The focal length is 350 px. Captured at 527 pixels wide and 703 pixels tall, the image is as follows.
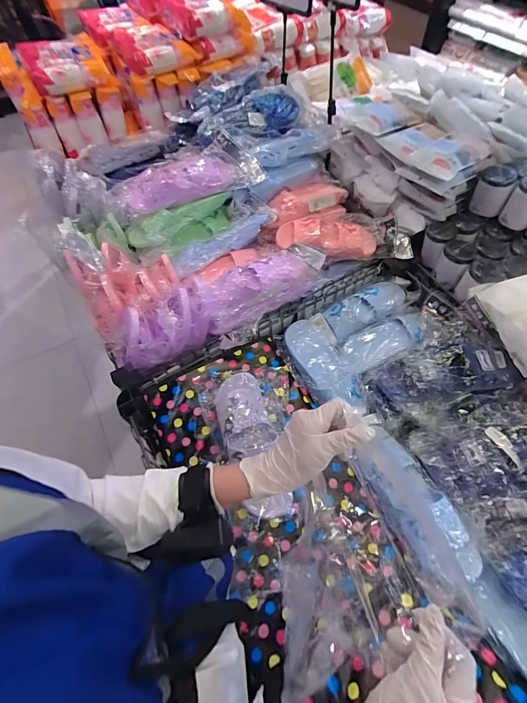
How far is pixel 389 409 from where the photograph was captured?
80.0 centimetres

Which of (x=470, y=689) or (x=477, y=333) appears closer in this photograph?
(x=470, y=689)

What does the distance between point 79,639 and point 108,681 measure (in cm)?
3.2

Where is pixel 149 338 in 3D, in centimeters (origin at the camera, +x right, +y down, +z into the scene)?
(-24.3, -3.7, 76.2)

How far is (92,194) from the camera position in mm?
921

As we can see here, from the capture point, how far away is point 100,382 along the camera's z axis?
1.870 metres

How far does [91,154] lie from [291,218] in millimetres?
742

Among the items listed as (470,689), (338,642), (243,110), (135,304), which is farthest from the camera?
(243,110)

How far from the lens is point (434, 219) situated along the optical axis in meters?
0.927

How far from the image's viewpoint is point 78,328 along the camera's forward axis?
2.049m

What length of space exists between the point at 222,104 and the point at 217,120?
7.3cm

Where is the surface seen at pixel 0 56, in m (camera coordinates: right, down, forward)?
(-1.054, -1.190, 1.303)

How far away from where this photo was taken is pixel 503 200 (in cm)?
85.4

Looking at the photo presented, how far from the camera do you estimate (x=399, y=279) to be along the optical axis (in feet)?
3.177

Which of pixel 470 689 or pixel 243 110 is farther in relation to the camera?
pixel 243 110

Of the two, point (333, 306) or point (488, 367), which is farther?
point (333, 306)

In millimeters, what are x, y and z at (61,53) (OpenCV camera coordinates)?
(-680, -1010, 1087)

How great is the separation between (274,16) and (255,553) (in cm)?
170.3

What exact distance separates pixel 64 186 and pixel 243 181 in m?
0.502

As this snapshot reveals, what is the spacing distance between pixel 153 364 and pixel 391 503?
0.569 m

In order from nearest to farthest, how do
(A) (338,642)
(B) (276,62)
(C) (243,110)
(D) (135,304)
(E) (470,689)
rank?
(E) (470,689) → (A) (338,642) → (D) (135,304) → (C) (243,110) → (B) (276,62)

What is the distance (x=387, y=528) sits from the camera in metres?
0.704

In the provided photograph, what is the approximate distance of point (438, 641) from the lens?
0.318m
